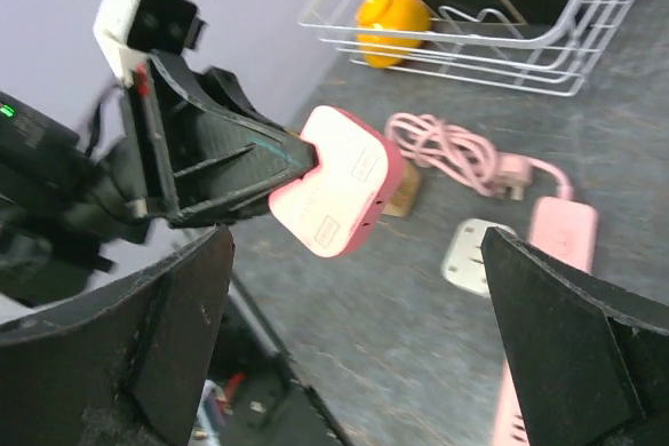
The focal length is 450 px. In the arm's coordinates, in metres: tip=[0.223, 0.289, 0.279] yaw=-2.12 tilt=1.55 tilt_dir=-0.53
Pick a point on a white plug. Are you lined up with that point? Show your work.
White plug: pixel (463, 268)
Spot straight below the gripper: (579, 394)
Gap right in the picture ≈ -0.063 m
Gap up in the picture ≈ 0.111 m
Picture right, in the arm's axes = (cos(yaw), sin(yaw)) = (cos(-2.12), sin(-2.12)) = (-0.522, -0.853)
Picture up, in the arm's axes = (-sin(yaw), cos(yaw)) = (0.853, -0.522)
Move = gap right × picture right + gap up × picture up = -0.063 × (-0.522, -0.853) + 0.111 × (0.853, -0.522) = (0.128, -0.004) m
New position = tip + move = (0.223, 0.289) + (0.128, -0.004) = (0.351, 0.285) m
Distance to move = √(0.128² + (-0.004)²) = 0.128 m
Lined up (within 0.02 m)? 0.128 ≥ 0.02, so no
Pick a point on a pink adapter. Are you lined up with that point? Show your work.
Pink adapter: pixel (332, 208)
Spot straight below the gripper: (579, 394)
Gap right in the picture ≈ -0.036 m
Gap up in the picture ≈ 0.044 m
Picture right, in the arm's axes = (cos(yaw), sin(yaw)) = (cos(-2.12), sin(-2.12)) = (-0.522, -0.853)
Picture up, in the arm's axes = (-sin(yaw), cos(yaw)) = (0.853, -0.522)
Move = gap right × picture right + gap up × picture up = -0.036 × (-0.522, -0.853) + 0.044 × (0.853, -0.522) = (0.056, 0.008) m
New position = tip + move = (0.223, 0.289) + (0.056, 0.008) = (0.279, 0.297) m
Distance to move = √(0.056² + 0.008²) = 0.057 m
Lined up (within 0.02 m)? 0.057 ≥ 0.02, so no
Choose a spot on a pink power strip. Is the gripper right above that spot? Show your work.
Pink power strip: pixel (563, 231)
Spot straight below the gripper: (579, 394)
Gap right in the picture ≈ 0.029 m, after correcting for the viewing angle (in raw pixels, the point is left of the landing spot)
Gap up in the picture ≈ 0.107 m
Picture right, in the arm's axes = (cos(yaw), sin(yaw)) = (cos(-2.12), sin(-2.12)) = (-0.522, -0.853)
Picture up, in the arm's axes = (-sin(yaw), cos(yaw)) = (0.853, -0.522)
Move = gap right × picture right + gap up × picture up = 0.029 × (-0.522, -0.853) + 0.107 × (0.853, -0.522) = (0.076, -0.081) m
New position = tip + move = (0.223, 0.289) + (0.076, -0.081) = (0.299, 0.208) m
Distance to move = √(0.076² + (-0.081)²) = 0.111 m
Lined up (within 0.02 m)? 0.111 ≥ 0.02, so no
